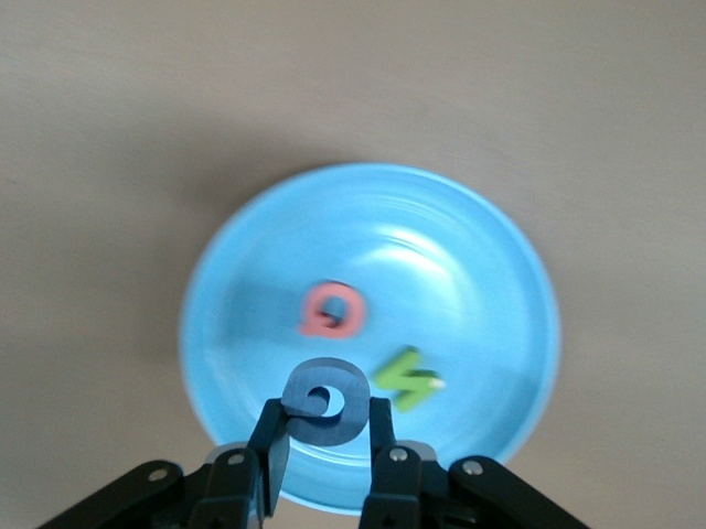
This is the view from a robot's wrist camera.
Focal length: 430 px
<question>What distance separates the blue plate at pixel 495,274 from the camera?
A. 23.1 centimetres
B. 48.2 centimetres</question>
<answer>A</answer>
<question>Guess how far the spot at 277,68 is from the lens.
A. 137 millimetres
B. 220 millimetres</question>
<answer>B</answer>
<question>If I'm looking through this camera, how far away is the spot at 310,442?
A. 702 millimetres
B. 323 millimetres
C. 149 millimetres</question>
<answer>C</answer>
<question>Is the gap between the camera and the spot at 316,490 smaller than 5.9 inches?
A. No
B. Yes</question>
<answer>A</answer>
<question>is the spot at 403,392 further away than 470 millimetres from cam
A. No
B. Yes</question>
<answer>A</answer>
